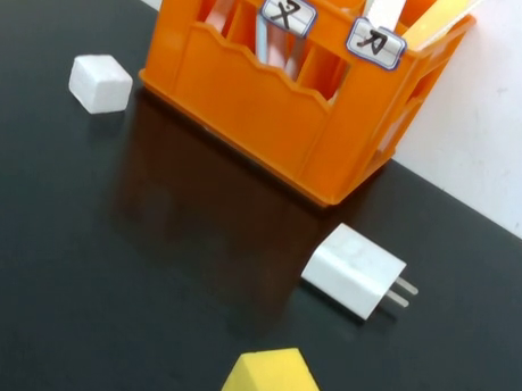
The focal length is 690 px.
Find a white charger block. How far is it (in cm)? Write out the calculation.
Location: (354, 271)
Endpoints: (344, 305), (381, 248)
Size in pixels = sqrt((381 - 344)^2 + (305 - 248)^2) = 68 px
Physical size ≈ 4.6 cm
Depth = focal length * physical size / size in pixels = 690 * 4.6 / 68 = 46.7 cm
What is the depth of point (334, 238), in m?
0.450
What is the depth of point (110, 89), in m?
0.521
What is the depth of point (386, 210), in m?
0.550
